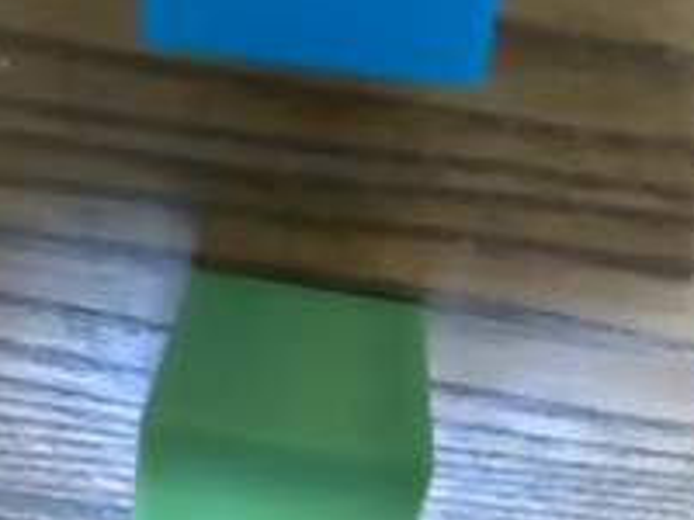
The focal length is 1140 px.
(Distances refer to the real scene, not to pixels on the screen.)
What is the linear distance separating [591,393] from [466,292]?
19 mm

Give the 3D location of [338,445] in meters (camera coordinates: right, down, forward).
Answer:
(-0.001, 0.016, 0.101)

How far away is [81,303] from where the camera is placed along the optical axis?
12.4cm

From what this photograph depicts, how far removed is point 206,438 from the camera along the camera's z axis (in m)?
0.100

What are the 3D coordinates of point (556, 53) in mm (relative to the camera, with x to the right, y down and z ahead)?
(20, -20, 110)

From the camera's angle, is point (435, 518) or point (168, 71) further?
point (435, 518)

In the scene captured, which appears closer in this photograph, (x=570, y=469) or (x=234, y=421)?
(x=234, y=421)

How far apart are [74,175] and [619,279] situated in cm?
5.8

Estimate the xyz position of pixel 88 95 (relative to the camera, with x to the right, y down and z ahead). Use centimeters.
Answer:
(-2.6, -1.7, 11.3)

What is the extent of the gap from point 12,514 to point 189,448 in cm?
4.8

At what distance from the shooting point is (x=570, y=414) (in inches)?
5.06

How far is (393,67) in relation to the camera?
0.083m

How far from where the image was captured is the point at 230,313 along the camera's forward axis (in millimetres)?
115

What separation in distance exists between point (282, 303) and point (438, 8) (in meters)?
0.046

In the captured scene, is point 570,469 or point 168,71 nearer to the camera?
point 168,71

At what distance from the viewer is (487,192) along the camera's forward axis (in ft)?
0.382

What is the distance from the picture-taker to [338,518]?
10.3 cm

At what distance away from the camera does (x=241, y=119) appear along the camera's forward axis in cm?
11.4

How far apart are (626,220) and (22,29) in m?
0.064

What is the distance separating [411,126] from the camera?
11.3 cm

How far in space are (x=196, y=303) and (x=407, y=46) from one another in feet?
0.145
